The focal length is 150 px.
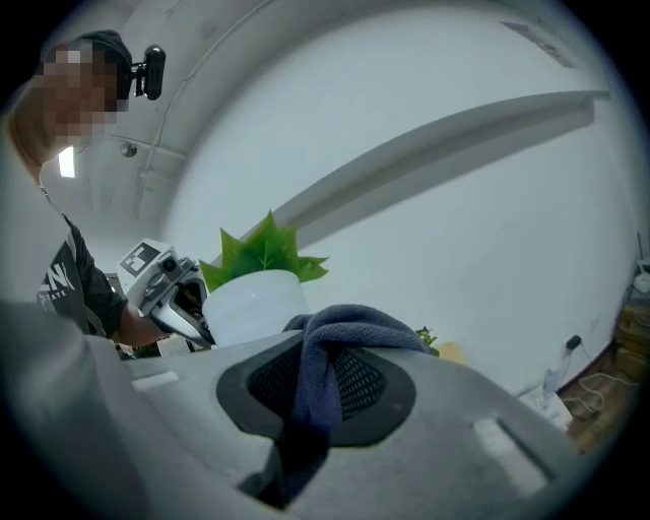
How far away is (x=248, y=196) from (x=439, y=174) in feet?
2.744

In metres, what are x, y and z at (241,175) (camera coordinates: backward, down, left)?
(-0.719, -0.442, 0.449)

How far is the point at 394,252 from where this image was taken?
54.7 cm

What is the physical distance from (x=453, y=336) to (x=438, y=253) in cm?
33.1

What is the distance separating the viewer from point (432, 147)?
0.455 metres

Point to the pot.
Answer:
(254, 306)

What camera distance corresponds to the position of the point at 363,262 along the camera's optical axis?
0.600 m

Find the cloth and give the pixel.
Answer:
(325,351)

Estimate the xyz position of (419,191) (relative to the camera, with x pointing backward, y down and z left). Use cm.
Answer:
(-49.8, -24.5, -36.1)

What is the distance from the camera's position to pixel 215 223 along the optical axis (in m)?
0.830

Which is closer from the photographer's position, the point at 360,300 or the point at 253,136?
the point at 360,300

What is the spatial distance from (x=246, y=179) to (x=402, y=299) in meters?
0.910

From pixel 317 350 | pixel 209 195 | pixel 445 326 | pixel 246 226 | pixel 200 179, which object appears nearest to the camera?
pixel 317 350

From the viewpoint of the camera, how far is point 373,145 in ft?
1.373

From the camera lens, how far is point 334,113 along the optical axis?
48.0 centimetres

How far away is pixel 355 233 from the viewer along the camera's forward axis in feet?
2.005

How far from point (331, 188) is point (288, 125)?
0.392 meters

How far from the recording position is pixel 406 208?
20.60 inches

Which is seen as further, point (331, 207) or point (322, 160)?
point (331, 207)
